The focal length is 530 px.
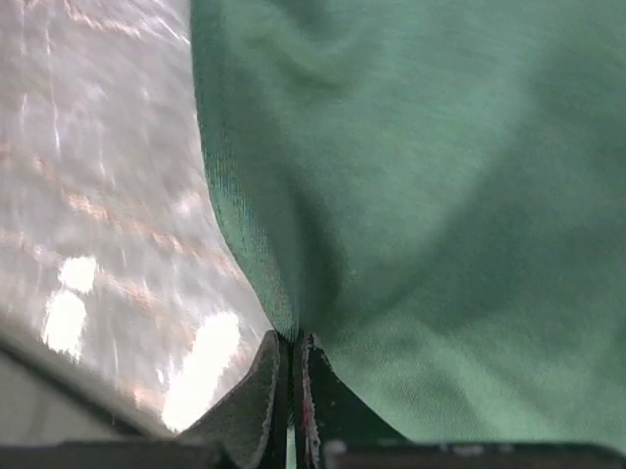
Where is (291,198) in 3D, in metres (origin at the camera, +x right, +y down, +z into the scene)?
(-0.006, -0.010, 0.148)

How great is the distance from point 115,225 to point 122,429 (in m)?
0.088

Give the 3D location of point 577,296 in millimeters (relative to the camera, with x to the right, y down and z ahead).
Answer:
(68, 16, 136)

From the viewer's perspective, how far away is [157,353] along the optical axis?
0.183m

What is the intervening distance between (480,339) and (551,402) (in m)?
0.027

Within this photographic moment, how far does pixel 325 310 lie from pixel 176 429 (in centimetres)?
8.5

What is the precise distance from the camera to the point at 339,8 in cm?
13.0

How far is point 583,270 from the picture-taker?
0.439 feet

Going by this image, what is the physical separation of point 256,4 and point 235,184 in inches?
1.84

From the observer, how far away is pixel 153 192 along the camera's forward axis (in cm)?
16.2

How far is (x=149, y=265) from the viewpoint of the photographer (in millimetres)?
172

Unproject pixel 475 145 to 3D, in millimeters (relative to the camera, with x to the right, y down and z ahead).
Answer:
(40, -22, 131)

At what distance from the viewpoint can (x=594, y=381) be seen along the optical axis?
0.140 metres

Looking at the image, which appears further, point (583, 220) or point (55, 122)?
point (55, 122)

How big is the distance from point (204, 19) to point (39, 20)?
5.5cm

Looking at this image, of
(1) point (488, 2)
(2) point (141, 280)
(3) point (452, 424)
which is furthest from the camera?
(2) point (141, 280)

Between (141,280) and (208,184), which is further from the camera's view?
(141,280)

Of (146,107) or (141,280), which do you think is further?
(141,280)

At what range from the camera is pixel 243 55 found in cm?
14.1

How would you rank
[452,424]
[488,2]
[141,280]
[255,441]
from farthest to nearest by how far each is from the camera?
[141,280] > [452,424] > [488,2] > [255,441]

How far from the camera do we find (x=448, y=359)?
15.0cm

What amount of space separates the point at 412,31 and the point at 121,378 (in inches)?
6.09

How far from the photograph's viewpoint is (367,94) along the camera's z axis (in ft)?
0.444
